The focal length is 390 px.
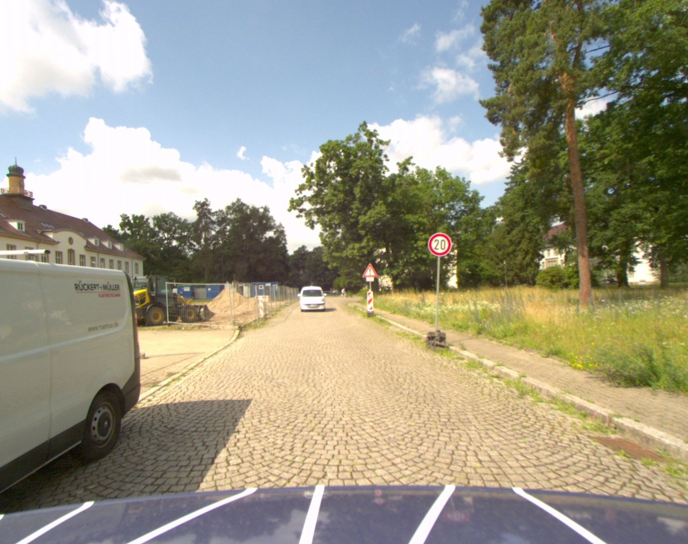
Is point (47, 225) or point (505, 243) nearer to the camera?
point (47, 225)

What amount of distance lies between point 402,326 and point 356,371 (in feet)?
29.3

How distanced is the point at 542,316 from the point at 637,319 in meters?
2.48

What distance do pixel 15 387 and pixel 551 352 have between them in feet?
30.4

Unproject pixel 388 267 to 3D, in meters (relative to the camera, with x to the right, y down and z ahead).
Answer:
(4.41, -0.39, 39.38)

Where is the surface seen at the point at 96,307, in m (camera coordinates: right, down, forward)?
(-2.50, 0.36, 3.72)

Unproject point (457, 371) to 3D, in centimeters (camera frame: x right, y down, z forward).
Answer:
(243, 214, 835)

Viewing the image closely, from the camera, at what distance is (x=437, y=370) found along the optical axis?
8323 mm

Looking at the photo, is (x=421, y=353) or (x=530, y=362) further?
(x=421, y=353)

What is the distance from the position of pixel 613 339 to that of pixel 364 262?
29080 millimetres

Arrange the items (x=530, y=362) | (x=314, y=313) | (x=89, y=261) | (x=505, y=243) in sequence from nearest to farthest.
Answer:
(x=530, y=362), (x=314, y=313), (x=89, y=261), (x=505, y=243)

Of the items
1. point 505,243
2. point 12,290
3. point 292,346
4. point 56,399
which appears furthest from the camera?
point 505,243

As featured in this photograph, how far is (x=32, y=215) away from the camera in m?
56.3

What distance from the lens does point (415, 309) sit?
19545mm

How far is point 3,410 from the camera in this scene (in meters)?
2.47

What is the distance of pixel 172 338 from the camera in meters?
13.7

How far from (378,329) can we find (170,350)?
353 inches

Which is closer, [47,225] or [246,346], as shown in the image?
[246,346]

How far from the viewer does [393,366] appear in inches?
340

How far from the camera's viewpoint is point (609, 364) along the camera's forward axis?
20.5 feet

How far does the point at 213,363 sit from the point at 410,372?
493 cm

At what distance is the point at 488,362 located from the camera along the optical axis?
28.6ft

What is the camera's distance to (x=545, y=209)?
21635 millimetres
